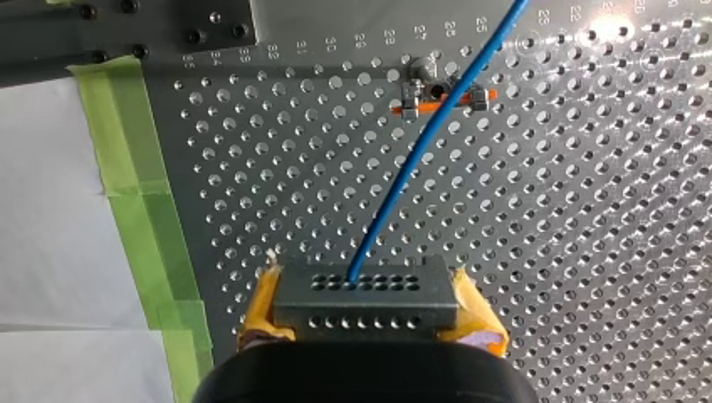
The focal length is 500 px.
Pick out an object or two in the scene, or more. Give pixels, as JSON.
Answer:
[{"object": "grey connector", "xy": [366, 301]}]

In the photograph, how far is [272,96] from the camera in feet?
1.168

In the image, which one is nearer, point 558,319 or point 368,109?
point 368,109

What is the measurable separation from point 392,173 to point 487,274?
111 mm

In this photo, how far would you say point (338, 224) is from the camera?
386 millimetres

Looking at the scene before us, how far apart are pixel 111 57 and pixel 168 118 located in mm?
54

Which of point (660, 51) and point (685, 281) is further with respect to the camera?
point (685, 281)

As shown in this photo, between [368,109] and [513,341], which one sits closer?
[368,109]

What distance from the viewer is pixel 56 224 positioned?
401mm

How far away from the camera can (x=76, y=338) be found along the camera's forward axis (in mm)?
437

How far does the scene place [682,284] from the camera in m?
0.387

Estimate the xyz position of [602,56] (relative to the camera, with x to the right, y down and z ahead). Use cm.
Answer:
(16.1, -10.5, 33.5)

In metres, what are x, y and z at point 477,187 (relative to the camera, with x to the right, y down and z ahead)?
(0.087, -0.021, 0.369)

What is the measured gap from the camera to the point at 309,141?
14.39 inches

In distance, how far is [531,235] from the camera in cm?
38.2

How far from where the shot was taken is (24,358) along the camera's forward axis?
0.450m

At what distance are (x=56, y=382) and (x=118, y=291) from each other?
0.125m

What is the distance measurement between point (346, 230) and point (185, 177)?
128 mm
